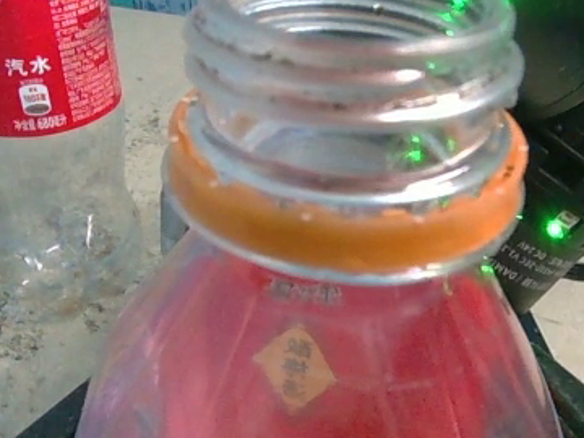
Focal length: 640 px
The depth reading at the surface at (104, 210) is 315mm.
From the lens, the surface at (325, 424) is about 66mm away.
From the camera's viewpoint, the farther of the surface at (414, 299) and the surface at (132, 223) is the surface at (132, 223).
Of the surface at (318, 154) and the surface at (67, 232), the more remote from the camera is the surface at (67, 232).
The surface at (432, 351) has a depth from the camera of 69mm.
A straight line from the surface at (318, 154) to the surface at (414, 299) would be 19mm long.
